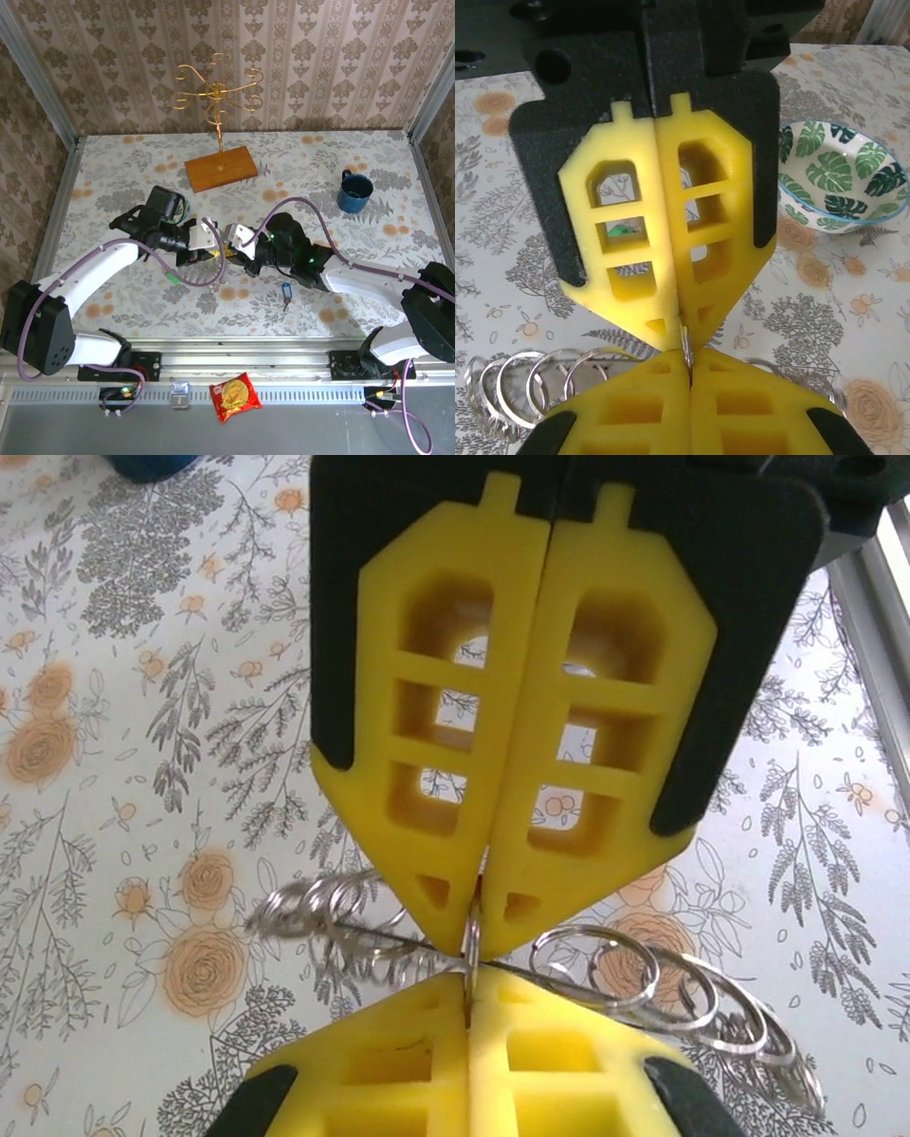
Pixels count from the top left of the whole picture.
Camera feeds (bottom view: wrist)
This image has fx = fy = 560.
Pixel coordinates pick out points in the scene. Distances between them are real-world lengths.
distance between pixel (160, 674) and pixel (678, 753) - 0.330 metres
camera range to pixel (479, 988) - 0.083 metres
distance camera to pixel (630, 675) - 0.069 metres
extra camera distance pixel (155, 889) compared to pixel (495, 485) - 0.213 metres
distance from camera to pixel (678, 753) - 0.065 metres
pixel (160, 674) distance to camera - 0.319 metres
